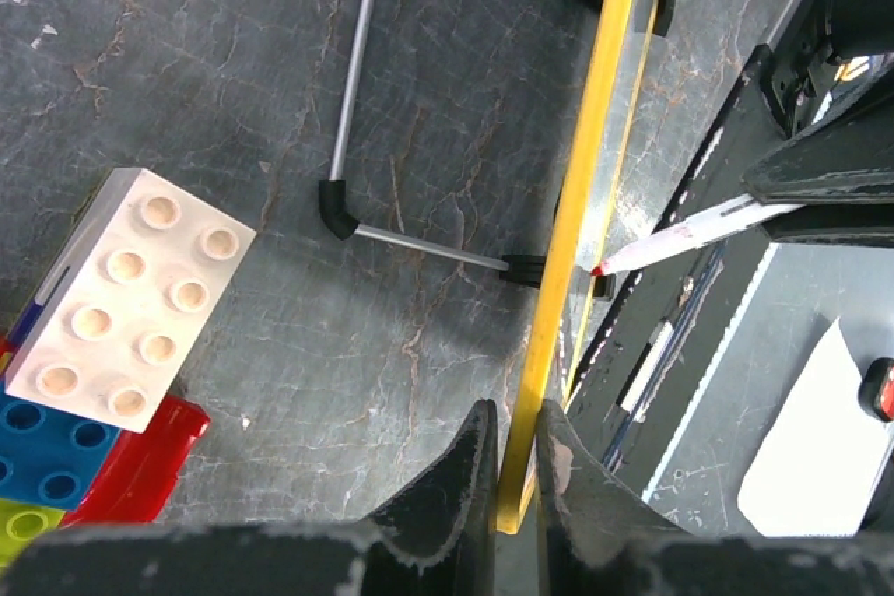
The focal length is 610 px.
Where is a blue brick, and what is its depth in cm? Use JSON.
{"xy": [31, 453], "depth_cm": 16.2}
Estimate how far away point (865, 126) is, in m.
0.162
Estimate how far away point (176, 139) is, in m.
0.218
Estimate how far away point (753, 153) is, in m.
0.451
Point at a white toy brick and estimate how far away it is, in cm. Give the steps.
Position in the image: (154, 259)
Opposite edges: (64, 409), (188, 193)
Span in the image = sqrt((188 - 64)^2 + (409 - 193)^2) = 249 px
Actual span ≈ 6.3 cm
Distance from the camera = focal length * actual span / span in the image = 610 * 6.3 / 249 = 15.4 cm
